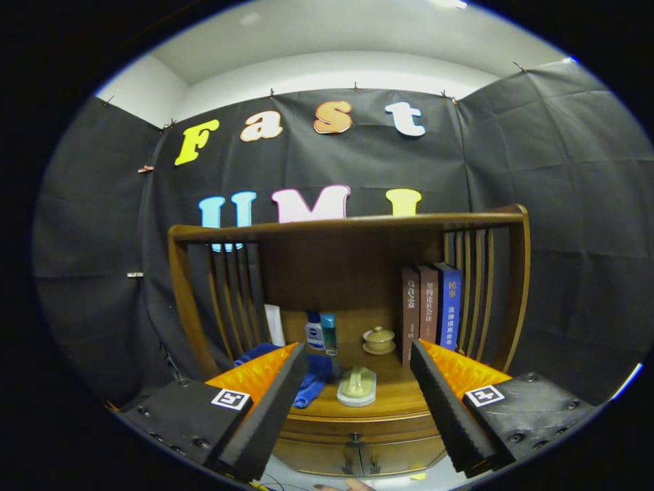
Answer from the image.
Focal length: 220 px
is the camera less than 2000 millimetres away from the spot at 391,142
yes
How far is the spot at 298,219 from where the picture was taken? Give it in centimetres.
Estimated at 103.1 centimetres.
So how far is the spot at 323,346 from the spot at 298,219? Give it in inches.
Around 26.2 inches, point to point.
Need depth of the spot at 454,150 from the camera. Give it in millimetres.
About 973 millimetres.
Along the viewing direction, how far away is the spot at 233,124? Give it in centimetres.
Approximately 110.0 centimetres.
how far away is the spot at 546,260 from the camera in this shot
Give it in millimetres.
The depth is 529 millimetres.
